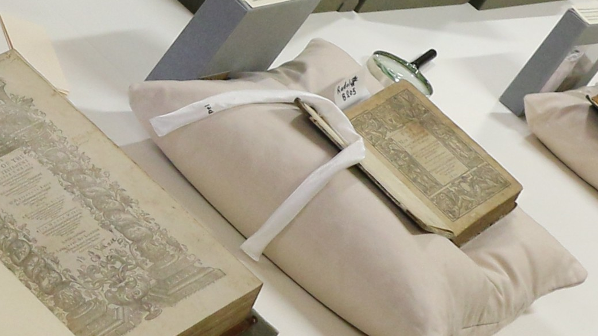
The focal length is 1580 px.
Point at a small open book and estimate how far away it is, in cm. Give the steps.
Pixel: (428, 164)
Opposite edges: (304, 109), (501, 218)
Size in pixels = sqrt((501 - 304)**2 + (218 - 109)**2) = 225 px
True size ~ 22.4 cm
Depth = focal length * true size / size in pixels = 1580 * 22.4 / 225 = 157.3 cm
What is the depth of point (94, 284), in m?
1.228
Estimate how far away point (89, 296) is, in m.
1.219
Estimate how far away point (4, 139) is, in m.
1.301
